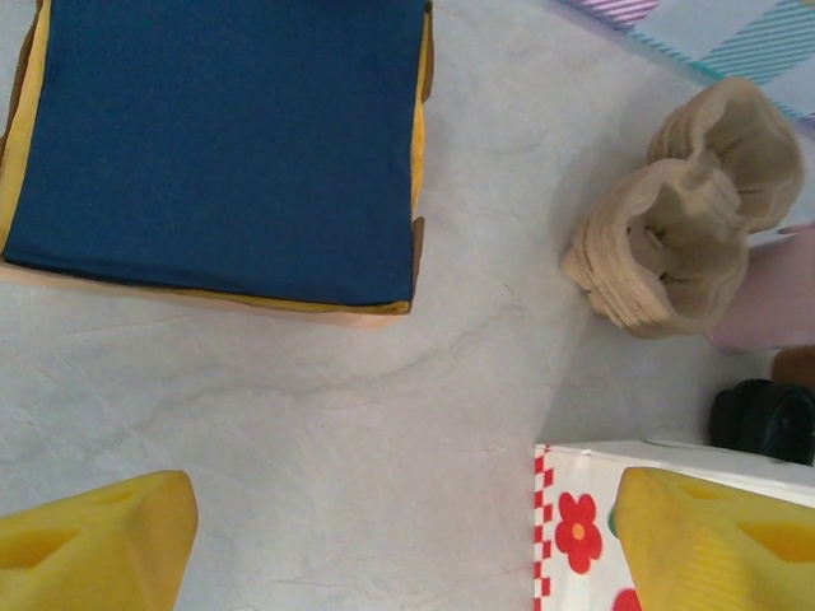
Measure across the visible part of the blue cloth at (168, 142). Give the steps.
Actual span ≈ 19.8 cm
Endpoints: (33, 137), (408, 153)
Span in pixels = √((408 - 33)² + (153 - 137)²) = 375 px
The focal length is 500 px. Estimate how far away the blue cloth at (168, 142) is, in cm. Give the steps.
Depth = focal length × actual span / span in pixels = 500 × 19.8 / 375 = 26.4 cm
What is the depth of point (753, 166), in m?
0.397
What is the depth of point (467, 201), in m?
0.368
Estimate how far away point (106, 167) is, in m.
0.250
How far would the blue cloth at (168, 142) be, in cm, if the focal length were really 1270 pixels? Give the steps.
Depth = focal length × actual span / span in pixels = 1270 × 19.8 / 375 = 67.1 cm
